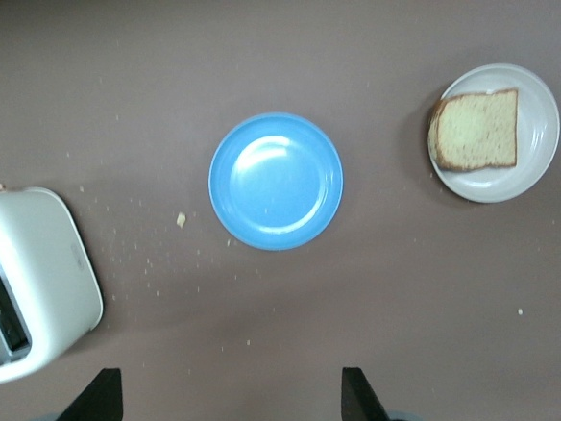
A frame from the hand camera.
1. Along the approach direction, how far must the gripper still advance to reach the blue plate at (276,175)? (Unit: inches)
About 16 inches.
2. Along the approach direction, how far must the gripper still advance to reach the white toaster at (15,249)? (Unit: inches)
About 10 inches.
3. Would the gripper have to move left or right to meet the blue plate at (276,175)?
That's right.
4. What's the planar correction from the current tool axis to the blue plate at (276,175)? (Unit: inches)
The gripper should go 2 inches right and 5 inches up.
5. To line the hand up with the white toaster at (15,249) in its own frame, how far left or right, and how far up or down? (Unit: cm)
Go 26 centimetres left and 2 centimetres up.
